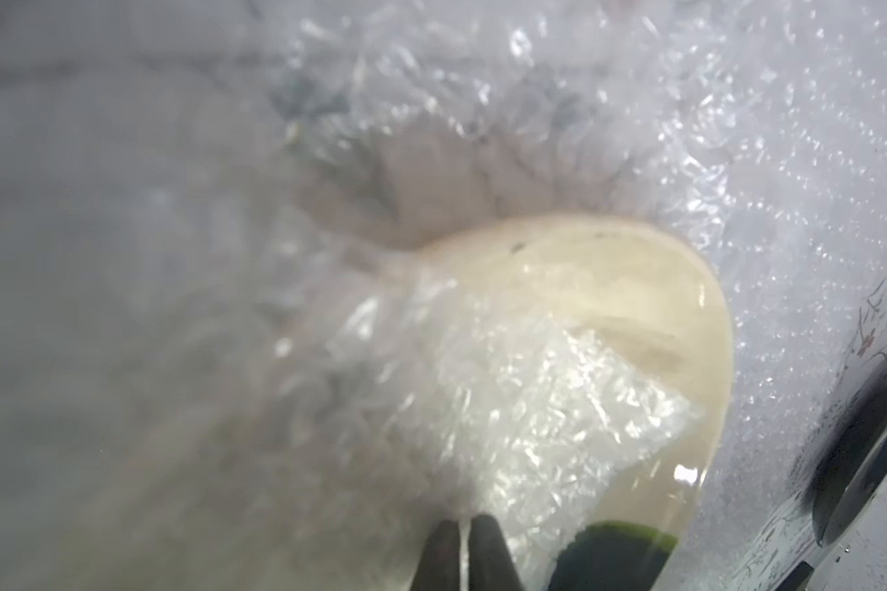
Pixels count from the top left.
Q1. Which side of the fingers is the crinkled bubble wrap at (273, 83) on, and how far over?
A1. left 2.4 cm

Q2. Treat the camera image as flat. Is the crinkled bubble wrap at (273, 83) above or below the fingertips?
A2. above

